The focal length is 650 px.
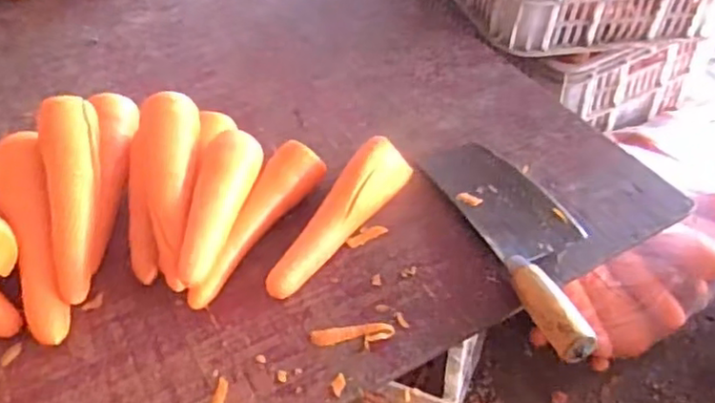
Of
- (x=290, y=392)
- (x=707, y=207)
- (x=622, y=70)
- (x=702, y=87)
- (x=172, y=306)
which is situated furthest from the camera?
(x=702, y=87)

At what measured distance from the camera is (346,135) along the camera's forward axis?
72.0 cm

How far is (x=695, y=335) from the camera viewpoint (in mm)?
933

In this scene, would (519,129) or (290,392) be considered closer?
(290,392)

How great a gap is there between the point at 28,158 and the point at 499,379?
2.090ft

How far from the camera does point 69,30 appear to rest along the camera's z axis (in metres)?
0.908

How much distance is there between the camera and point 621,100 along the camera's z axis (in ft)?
3.268

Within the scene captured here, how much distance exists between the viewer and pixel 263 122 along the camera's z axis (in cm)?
73.7

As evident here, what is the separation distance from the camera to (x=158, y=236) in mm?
572

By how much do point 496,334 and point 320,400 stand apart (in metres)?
0.461

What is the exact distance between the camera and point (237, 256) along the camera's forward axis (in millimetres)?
587

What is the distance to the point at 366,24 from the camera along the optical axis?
34.62 inches

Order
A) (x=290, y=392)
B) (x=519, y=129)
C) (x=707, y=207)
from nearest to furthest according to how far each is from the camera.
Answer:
1. (x=290, y=392)
2. (x=519, y=129)
3. (x=707, y=207)

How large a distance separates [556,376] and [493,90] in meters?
0.406

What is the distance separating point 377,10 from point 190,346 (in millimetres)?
550

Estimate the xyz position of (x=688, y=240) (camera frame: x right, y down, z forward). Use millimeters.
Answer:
(412, 48, 807)

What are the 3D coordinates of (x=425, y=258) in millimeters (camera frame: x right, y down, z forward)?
(62, 52, 592)

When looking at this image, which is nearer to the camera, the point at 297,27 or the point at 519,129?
the point at 519,129

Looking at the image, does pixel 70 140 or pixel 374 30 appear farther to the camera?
pixel 374 30

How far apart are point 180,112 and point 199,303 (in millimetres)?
187

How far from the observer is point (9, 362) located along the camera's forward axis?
1.797ft

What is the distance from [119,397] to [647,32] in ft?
2.551

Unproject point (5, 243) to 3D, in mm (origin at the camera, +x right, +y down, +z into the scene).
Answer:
(-308, 37, 567)
